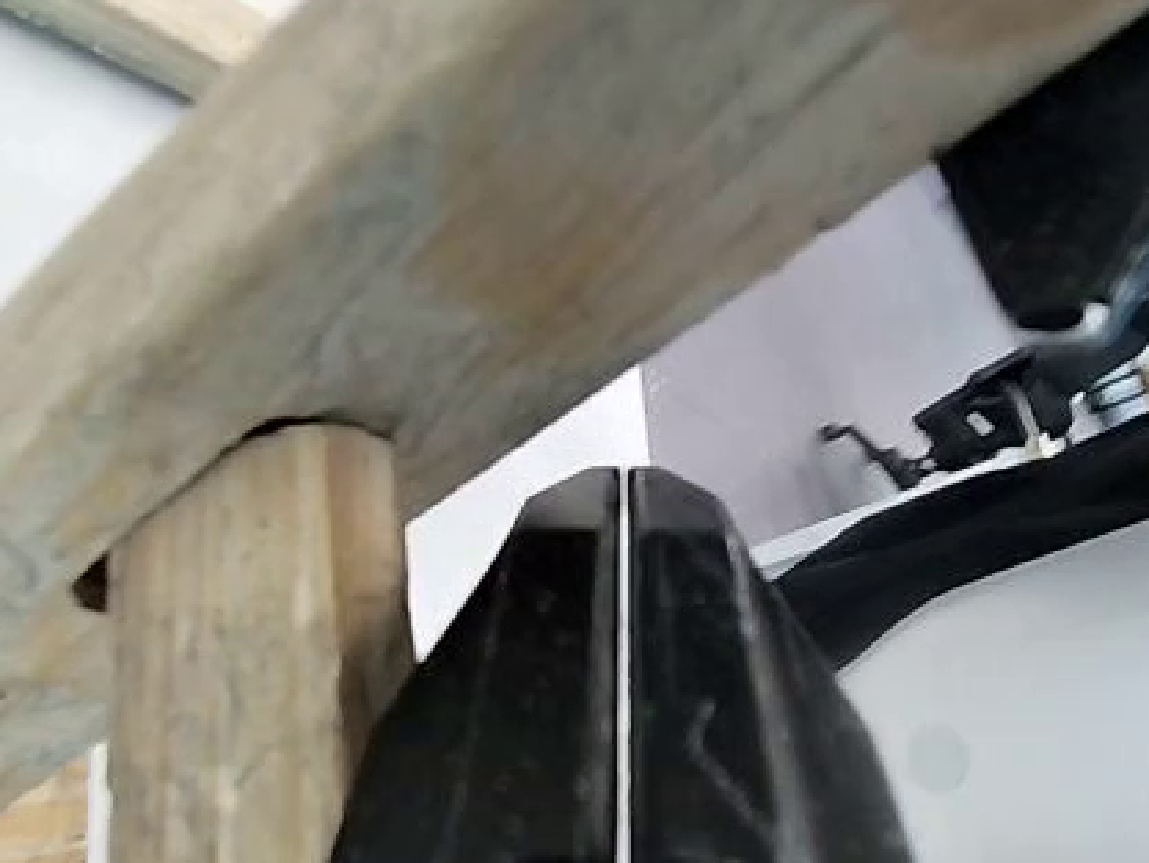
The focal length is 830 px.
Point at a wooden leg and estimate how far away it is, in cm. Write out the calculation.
Location: (257, 610)
Edge pixels: (114, 716), (376, 716)
Size in the image = 376 - 114 = 262 px
Physical size: about 2.3 cm
Distance from the camera = focal length * physical size / size in the image = 830 * 2.3 / 262 = 7.3 cm
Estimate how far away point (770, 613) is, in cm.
6.8
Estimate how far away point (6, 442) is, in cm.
6.3
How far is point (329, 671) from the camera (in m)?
0.065
